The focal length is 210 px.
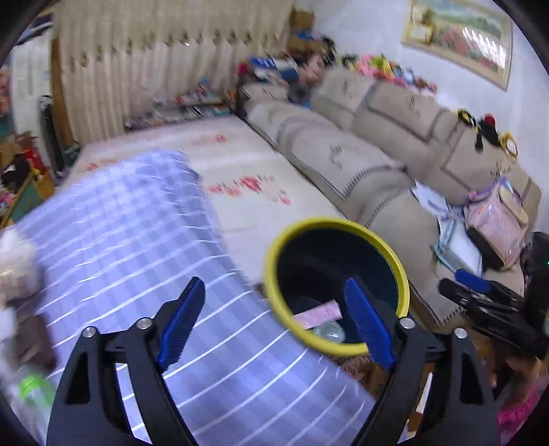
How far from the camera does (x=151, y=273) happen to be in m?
0.195

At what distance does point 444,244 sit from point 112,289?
0.935 m

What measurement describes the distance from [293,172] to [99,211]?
1.247 m

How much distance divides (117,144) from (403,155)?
246.7cm

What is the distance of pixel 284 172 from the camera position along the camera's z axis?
135.6 centimetres

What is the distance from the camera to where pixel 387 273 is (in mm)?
330

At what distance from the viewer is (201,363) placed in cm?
14.6

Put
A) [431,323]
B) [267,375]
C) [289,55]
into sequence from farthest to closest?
[289,55], [431,323], [267,375]

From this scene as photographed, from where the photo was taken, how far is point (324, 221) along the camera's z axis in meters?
0.373

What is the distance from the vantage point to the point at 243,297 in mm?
199

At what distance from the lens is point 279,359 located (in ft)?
0.522

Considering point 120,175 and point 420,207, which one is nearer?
point 120,175

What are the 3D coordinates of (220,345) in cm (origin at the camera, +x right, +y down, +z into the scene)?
(-4.7, 10.5, 16.0)

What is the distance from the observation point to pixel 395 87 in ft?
3.768

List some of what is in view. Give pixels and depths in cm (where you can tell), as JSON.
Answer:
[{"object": "yellow-rimmed black bin", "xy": [401, 274], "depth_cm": 29.9}, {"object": "green-capped bottle", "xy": [33, 384]}, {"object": "clear jar", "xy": [329, 332]}, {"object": "pink carton", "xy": [317, 314]}]

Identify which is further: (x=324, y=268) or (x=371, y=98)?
(x=371, y=98)

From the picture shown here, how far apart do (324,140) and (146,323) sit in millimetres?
1296

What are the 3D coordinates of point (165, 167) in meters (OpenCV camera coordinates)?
(-0.184, -0.101, 0.316)
